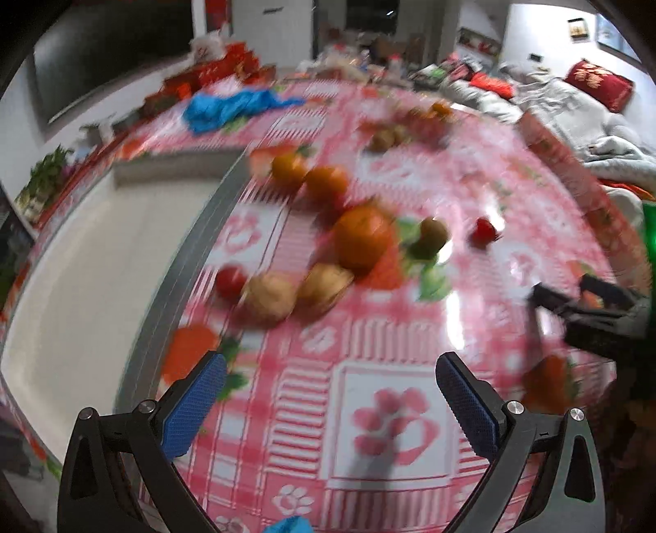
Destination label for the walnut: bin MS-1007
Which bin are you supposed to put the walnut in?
Bin MS-1007
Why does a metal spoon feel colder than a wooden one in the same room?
Metal conducts heat away from the skin faster than wood does.
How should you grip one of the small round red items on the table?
Gently, with light pressure
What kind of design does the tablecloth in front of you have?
It has pink and white checks and stripes, with paw prints and fruit or vegetable pictures.
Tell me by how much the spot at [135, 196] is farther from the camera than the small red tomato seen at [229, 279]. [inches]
2.7 inches
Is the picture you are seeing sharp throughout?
No, much of it looks soft and blurry.
